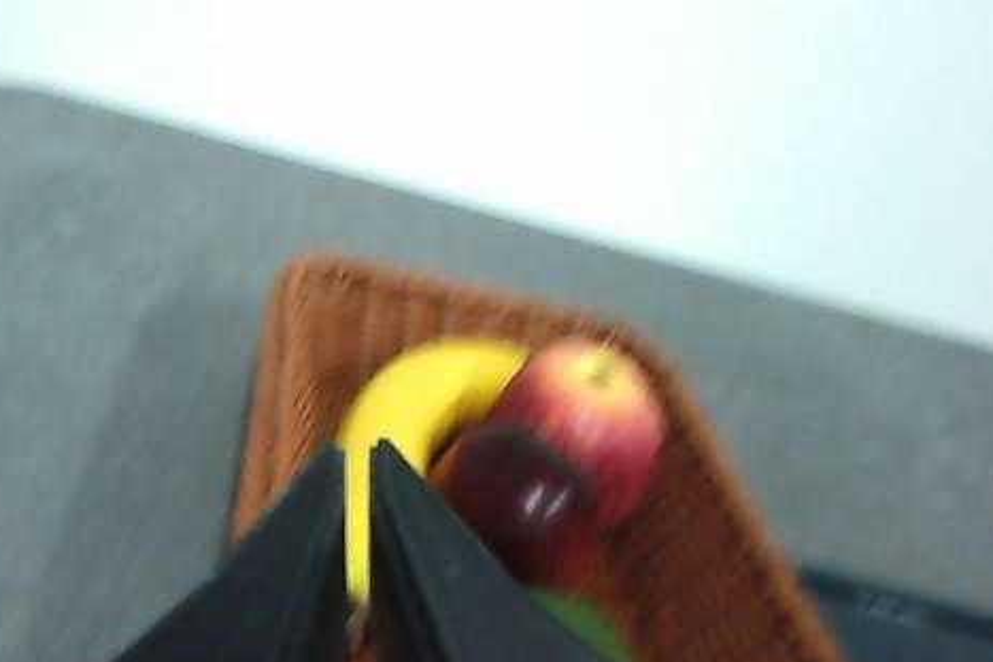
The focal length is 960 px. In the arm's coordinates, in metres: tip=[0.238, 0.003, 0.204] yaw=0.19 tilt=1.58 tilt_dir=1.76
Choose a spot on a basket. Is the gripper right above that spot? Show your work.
Basket: pixel (724, 556)
Where the gripper would land: below the picture
Gap right in the picture ≈ 0.171 m
Gap up in the picture ≈ 0.194 m
Picture right, in the arm's axes = (cos(yaw), sin(yaw)) = (cos(0.19), sin(0.19)) = (0.982, 0.189)
Picture up, in the arm's axes = (-sin(yaw), cos(yaw)) = (-0.189, 0.982)
Move = gap right * picture right + gap up * picture up = 0.171 * (0.982, 0.189) + 0.194 * (-0.189, 0.982) = (0.131, 0.223) m
New position = tip + move = (0.238, 0.003) + (0.131, 0.223) = (0.369, 0.226) m
Length of the move = sqrt(0.131^2 + 0.223^2) = 0.259 m
Lined up (within 0.02 m)? 0.259 >= 0.02, so no
